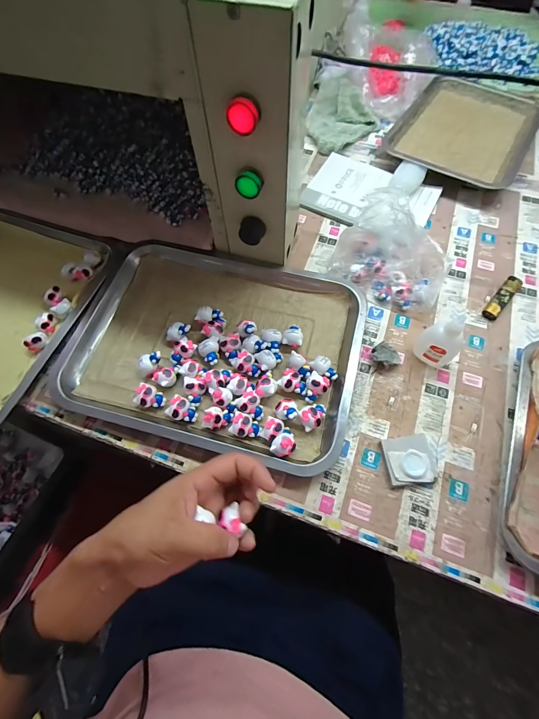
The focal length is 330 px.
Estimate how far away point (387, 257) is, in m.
0.393
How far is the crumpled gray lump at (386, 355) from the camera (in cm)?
41.5
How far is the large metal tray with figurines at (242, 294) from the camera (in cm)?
42.4
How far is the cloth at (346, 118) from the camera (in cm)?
61.8
